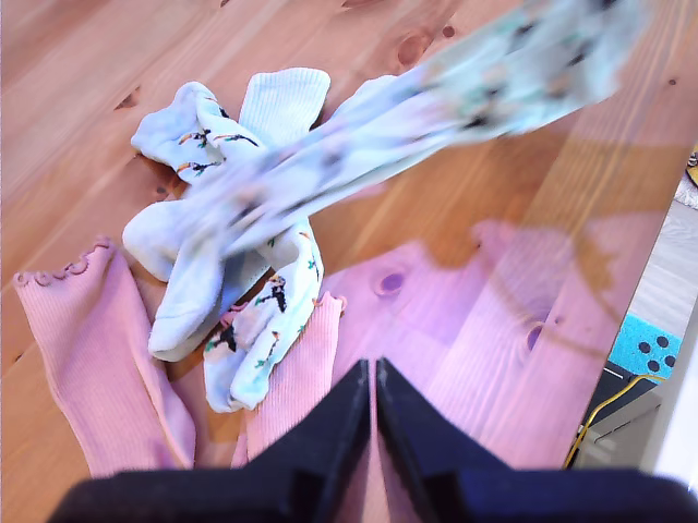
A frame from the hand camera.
Seen from the camera, of pixel (x=100, y=317) and pixel (x=637, y=300) the further one is pixel (x=637, y=300).
Straight-line distance, pixel (x=158, y=344) to pixel (x=212, y=424): 5.8 cm.
Taking pixel (x=158, y=344) as the reference, pixel (x=668, y=60) is farther away by 13.6 cm.
The range from the camera to pixel (x=212, y=424) is 29.7 cm.
The depth at pixel (x=572, y=355) is 31.2 cm.
